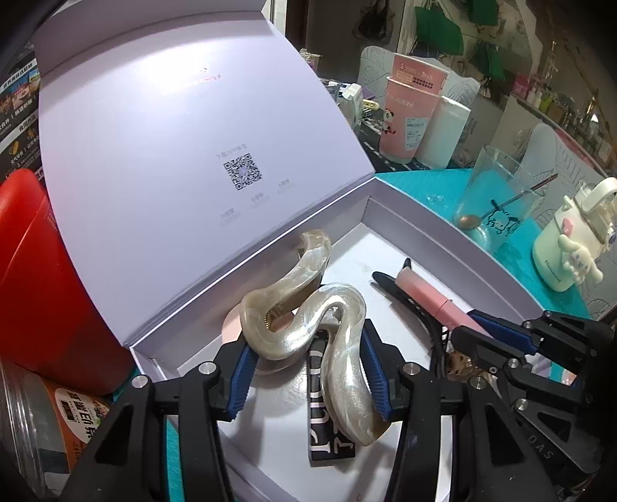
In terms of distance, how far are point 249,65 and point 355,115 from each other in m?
0.154

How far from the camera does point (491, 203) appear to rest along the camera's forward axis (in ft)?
0.570

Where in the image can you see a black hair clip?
(401,293)

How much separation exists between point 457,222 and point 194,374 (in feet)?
0.915

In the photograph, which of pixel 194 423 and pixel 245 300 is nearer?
pixel 194 423

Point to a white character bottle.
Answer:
(570, 246)

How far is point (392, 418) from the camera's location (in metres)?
0.063

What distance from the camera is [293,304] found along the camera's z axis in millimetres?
118

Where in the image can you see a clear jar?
(42,417)

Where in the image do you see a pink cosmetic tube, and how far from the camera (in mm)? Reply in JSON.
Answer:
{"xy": [428, 295], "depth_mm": 143}

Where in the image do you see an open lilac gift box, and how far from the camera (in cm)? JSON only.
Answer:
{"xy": [454, 246], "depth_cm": 17.0}

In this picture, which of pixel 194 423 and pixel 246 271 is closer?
pixel 194 423

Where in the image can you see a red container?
(42,278)

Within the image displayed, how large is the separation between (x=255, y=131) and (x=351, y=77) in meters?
0.773

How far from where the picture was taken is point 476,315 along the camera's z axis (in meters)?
0.126

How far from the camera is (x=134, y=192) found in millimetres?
95

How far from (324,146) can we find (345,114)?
0.391 feet

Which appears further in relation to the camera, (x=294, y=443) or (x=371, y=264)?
(x=371, y=264)

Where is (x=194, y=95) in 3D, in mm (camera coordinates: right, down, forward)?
(-71, -104, 110)

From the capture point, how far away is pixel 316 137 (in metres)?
0.157

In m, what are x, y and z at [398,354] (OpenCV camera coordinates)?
(0.037, 0.038, 0.086)

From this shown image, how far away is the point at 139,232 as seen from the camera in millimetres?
97

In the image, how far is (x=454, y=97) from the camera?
13.96 inches
